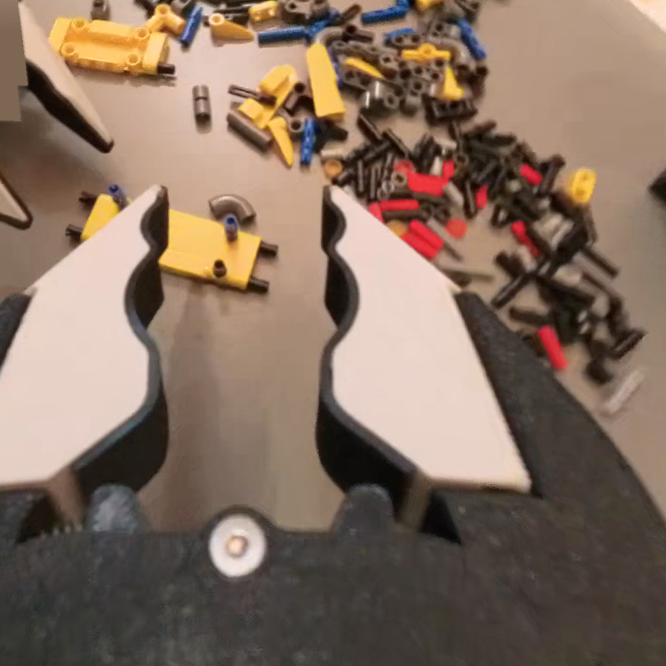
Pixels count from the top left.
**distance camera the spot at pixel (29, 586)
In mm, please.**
Approx. 50 mm

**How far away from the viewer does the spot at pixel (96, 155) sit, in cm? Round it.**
Approx. 20 cm

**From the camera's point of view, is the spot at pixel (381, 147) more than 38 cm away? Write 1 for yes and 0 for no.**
0

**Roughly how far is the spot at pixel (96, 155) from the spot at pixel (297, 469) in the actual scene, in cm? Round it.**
Approx. 16 cm

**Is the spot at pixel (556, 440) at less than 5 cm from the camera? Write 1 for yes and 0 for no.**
0

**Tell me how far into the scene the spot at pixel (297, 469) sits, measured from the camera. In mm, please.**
Approx. 190 mm

